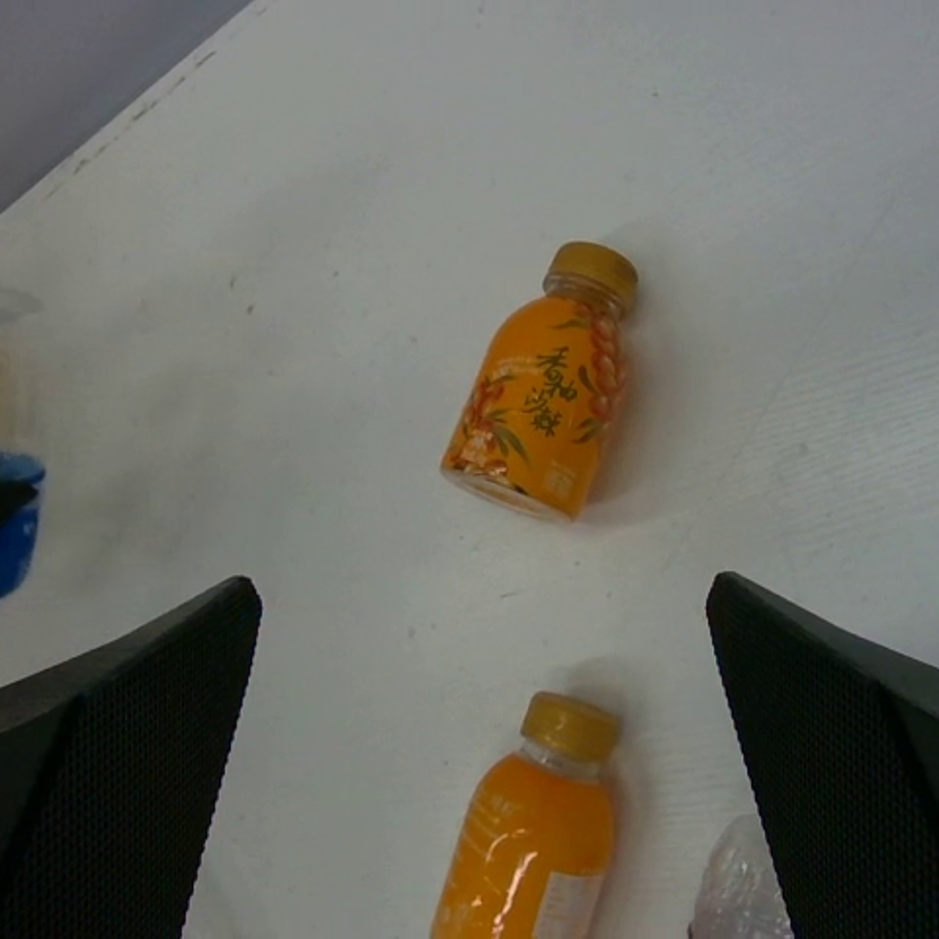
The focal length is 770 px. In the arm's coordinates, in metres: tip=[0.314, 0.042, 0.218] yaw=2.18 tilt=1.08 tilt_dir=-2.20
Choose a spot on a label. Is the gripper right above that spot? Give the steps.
Label: pixel (568, 900)
Going straight down, the gripper lands at: (744, 567)
Error right in the picture ≈ -0.062 m
Error up in the picture ≈ -0.132 m
Picture right, in the arm's axes = (cos(yaw), sin(yaw)) = (cos(2.18), sin(2.18)) = (-0.572, 0.820)
Picture up, in the arm's axes = (-sin(yaw), cos(yaw)) = (-0.820, -0.572)
Move = error right × picture right + error up × picture up = -0.062 × (-0.572, 0.820) + (-0.132) × (-0.820, -0.572) = (0.144, 0.025) m
Goal = tip + move = (0.314, 0.042) + (0.144, 0.025) = (0.458, 0.067) m
Distance to move = √(0.144² + 0.025²) = 0.146 m
Lined up (within 0.02 m)? 0.146 ≥ 0.02, so no
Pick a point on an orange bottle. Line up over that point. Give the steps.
Orange bottle: pixel (535, 851)
Going straight down, the gripper lands at: (744, 567)
Error right in the picture ≈ -0.072 m
Error up in the picture ≈ -0.112 m
Picture right, in the arm's axes = (cos(yaw), sin(yaw)) = (cos(2.18), sin(2.18)) = (-0.572, 0.820)
Picture up, in the arm's axes = (-sin(yaw), cos(yaw)) = (-0.820, -0.572)
Move = error right × picture right + error up × picture up = -0.072 × (-0.572, 0.820) + (-0.112) × (-0.820, -0.572) = (0.133, 0.005) m
Goal = tip + move = (0.314, 0.042) + (0.133, 0.005) = (0.447, 0.047) m
Distance to move = √(0.133² + 0.005²) = 0.133 m
Lined up already (within 0.02 m)? 0.133 ≥ 0.02, so no
